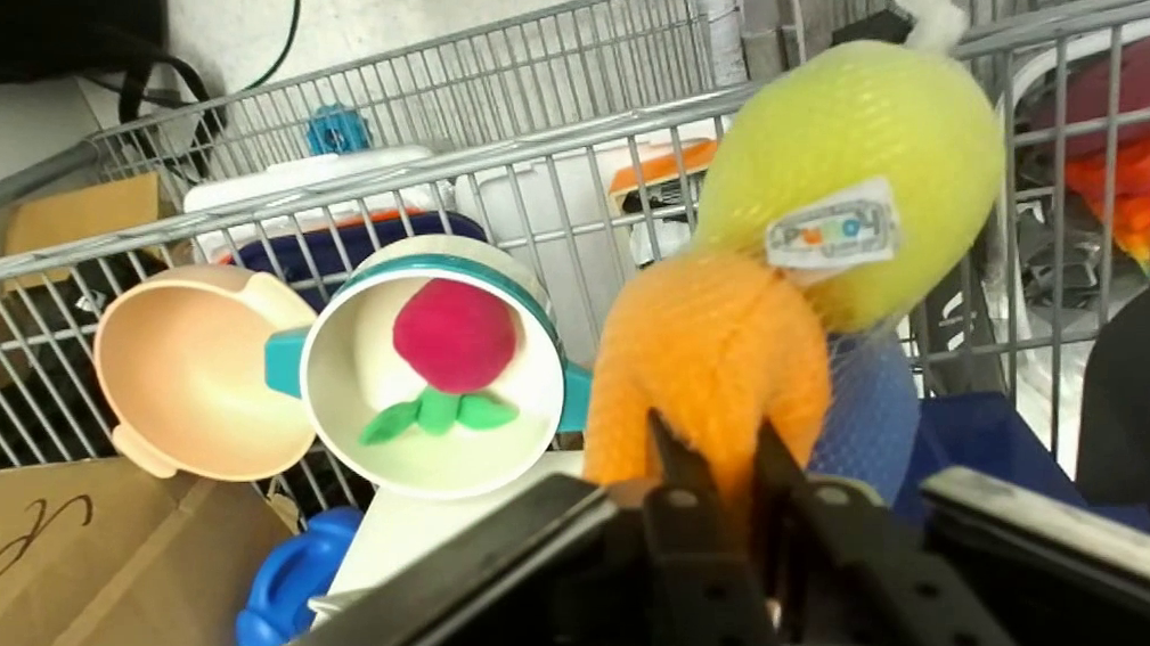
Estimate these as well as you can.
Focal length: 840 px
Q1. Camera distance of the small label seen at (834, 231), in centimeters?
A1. 16.7 cm.

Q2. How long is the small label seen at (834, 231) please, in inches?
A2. 1.0 in.

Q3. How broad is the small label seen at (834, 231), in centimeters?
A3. 1.5 cm.

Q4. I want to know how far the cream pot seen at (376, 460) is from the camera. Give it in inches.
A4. 16.9 in.

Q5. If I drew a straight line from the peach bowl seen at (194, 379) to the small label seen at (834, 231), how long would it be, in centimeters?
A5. 40.9 cm.

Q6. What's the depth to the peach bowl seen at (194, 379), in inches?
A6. 18.7 in.

